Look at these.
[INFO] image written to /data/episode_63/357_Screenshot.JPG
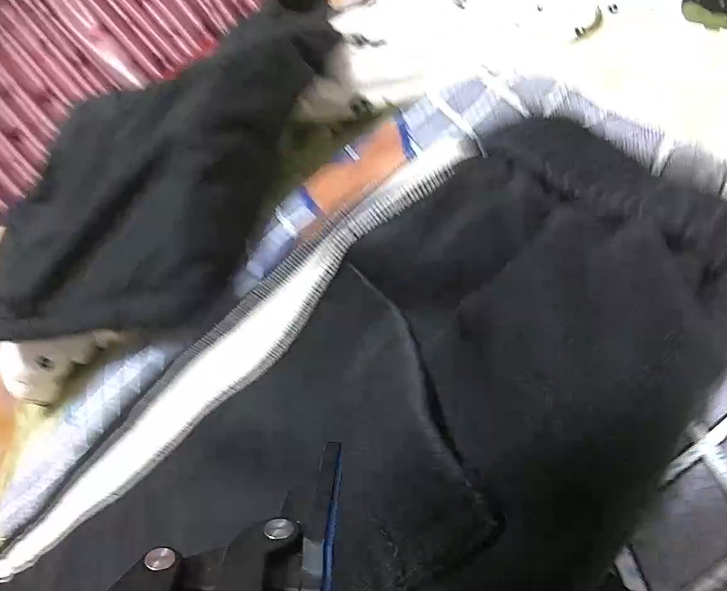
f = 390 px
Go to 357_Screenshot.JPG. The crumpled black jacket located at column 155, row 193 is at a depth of 30.8 cm.
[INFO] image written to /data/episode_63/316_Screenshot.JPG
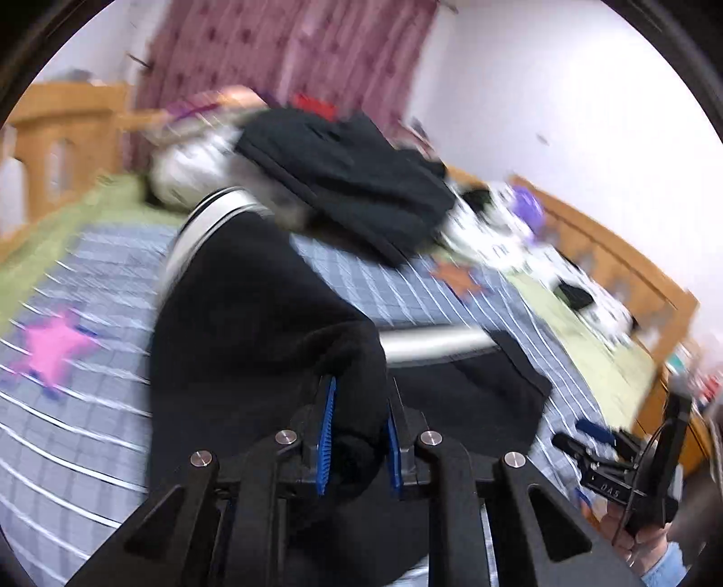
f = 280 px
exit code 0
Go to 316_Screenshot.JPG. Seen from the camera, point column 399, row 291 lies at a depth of 49.3 cm.
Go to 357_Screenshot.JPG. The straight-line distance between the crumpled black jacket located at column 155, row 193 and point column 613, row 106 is 36.2 cm.
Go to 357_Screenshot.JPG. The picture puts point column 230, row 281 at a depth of 33.0 cm.
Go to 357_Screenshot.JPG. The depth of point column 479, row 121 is 25.7 cm.
